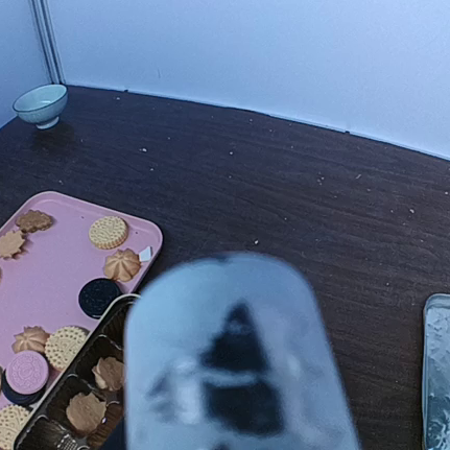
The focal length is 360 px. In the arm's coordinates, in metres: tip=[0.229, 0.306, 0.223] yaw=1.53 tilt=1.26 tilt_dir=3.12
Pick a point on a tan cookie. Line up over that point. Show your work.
Tan cookie: at (108, 231)
Where the gripper would land: below the image
Gap right in the image ≈ -0.148 m
Gap up in the image ≈ 0.248 m
Image right, in the arm's axes = (cos(yaw), sin(yaw)) = (cos(1.53), sin(1.53)) = (0.041, 0.999)
Image up, in the arm's axes = (-sin(yaw), cos(yaw)) = (-0.999, 0.041)
Move = gap right * image right + gap up * image up = -0.148 * (0.041, 0.999) + 0.248 * (-0.999, 0.041) = (-0.254, -0.138) m
New position = tip + move = (0.229, 0.306) + (-0.254, -0.138) = (-0.025, 0.168) m
Distance to move = sqrt((-0.254)^2 + (-0.138)^2) = 0.289 m
Already lined up (within 0.02 m)? 0.289 >= 0.02, so no
